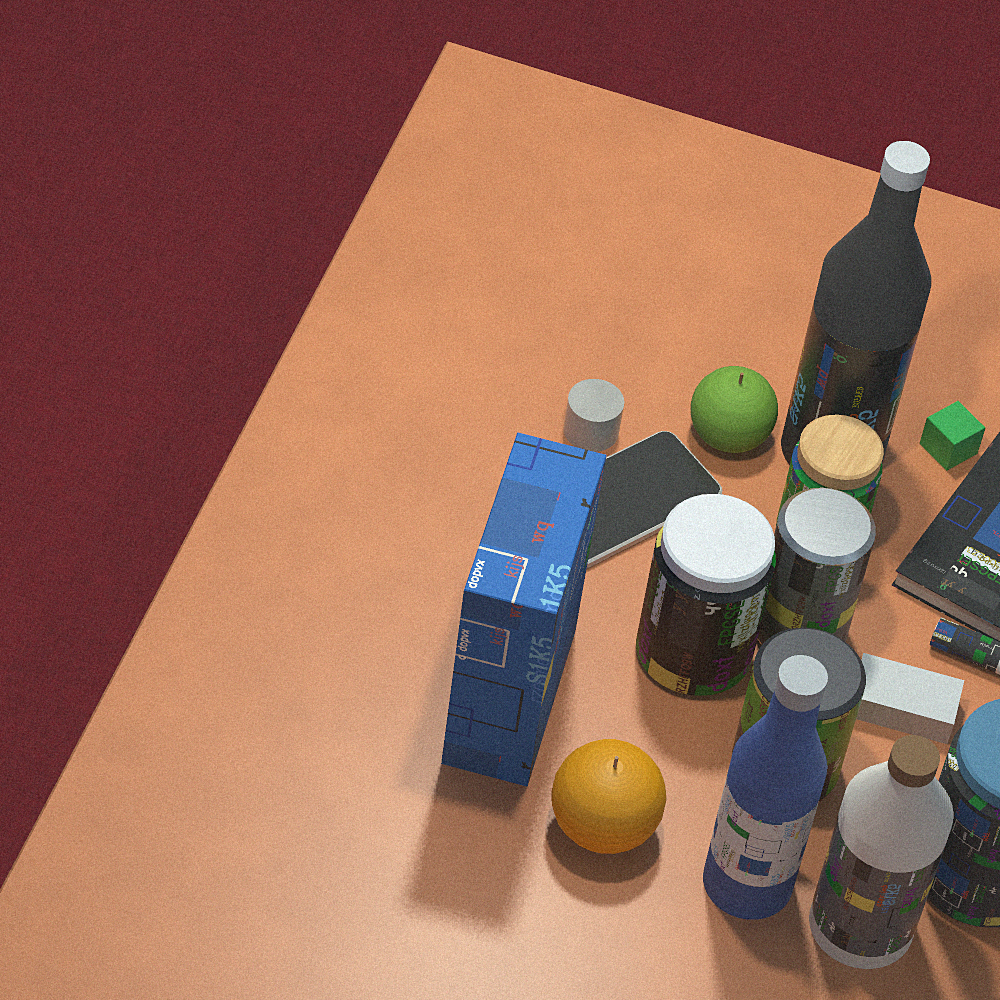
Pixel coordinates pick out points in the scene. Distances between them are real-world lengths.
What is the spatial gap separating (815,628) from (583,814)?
0.756ft

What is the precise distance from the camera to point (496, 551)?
211.6cm

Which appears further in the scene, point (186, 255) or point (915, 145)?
point (186, 255)

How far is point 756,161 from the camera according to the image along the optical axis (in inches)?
103.47

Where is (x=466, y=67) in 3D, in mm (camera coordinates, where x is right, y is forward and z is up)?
(-27, 2666, 344)

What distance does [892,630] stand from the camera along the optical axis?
2349 mm

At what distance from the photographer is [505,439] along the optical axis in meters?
2.427

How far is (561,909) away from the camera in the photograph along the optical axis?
7.156ft

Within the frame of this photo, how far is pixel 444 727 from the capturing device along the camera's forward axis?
2263 mm

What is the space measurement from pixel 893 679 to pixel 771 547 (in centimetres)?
14.8

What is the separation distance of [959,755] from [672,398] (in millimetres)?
455

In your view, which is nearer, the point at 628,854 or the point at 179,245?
the point at 628,854

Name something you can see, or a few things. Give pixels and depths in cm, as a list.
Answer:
- bottle [882,857]: 207.4 cm
- can [818,562]: 222.9 cm

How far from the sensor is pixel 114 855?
217.7cm

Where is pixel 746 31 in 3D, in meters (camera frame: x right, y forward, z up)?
(0.284, 3.869, 0.540)

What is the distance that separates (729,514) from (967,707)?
23.0 centimetres

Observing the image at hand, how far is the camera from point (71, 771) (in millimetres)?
2215

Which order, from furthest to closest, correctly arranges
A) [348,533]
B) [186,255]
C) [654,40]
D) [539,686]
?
[654,40] → [186,255] → [348,533] → [539,686]
